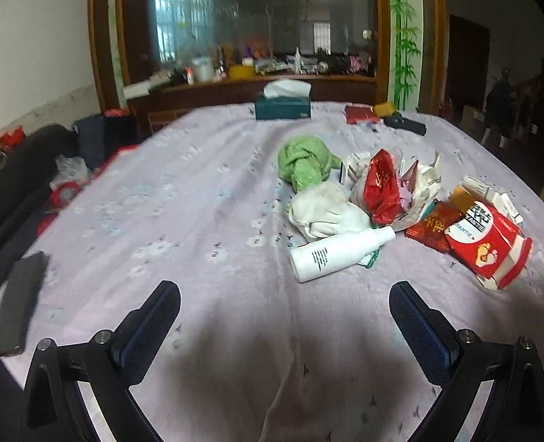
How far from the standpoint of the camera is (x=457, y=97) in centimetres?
316.6

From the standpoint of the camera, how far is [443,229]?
0.680ft

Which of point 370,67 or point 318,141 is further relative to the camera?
point 370,67

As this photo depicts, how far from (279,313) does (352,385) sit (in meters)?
0.081

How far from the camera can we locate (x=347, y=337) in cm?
16.4

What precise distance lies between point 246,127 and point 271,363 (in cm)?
52.4

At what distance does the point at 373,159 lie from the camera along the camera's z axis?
0.866ft

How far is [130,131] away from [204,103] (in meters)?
0.462

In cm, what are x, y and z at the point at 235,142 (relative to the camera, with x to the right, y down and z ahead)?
(-7.6, -16.0, 48.8)

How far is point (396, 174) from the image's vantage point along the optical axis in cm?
22.6

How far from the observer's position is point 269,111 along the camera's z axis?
59.2 cm

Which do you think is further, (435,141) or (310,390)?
(435,141)

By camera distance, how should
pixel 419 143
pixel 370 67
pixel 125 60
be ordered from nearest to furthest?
pixel 419 143 < pixel 370 67 < pixel 125 60

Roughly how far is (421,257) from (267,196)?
0.200 m

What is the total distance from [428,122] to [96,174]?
1304mm

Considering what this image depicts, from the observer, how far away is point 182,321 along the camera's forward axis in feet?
0.603

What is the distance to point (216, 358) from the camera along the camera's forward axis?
15.8 cm

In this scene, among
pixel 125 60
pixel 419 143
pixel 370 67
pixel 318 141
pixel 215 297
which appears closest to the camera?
pixel 215 297

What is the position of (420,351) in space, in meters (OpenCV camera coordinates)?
(0.054, 0.049, 0.069)

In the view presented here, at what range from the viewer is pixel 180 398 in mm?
131

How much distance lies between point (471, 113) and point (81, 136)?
13.520 ft

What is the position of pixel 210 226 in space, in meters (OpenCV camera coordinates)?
(-0.071, 0.006, 0.279)

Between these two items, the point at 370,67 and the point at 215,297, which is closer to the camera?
the point at 215,297
